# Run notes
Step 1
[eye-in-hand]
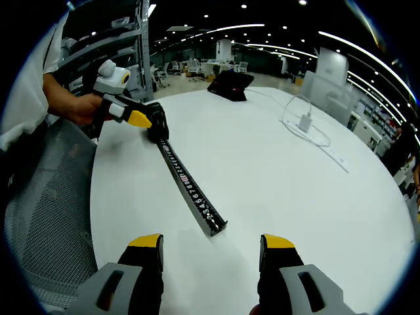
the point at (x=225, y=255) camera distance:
0.149 m
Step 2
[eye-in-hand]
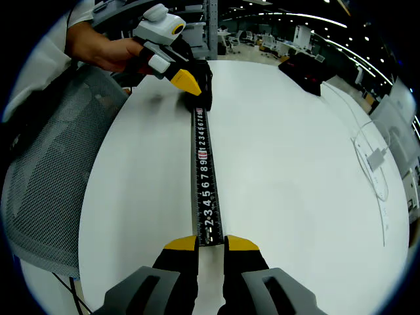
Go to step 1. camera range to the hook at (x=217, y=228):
0.159 m
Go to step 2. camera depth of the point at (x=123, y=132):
0.204 m
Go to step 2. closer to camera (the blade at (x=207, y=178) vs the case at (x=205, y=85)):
the blade
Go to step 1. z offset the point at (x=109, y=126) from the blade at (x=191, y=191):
0.176 m
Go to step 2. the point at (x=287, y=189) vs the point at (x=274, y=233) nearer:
the point at (x=274, y=233)
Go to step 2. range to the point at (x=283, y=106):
0.245 m
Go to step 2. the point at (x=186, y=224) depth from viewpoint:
0.134 m
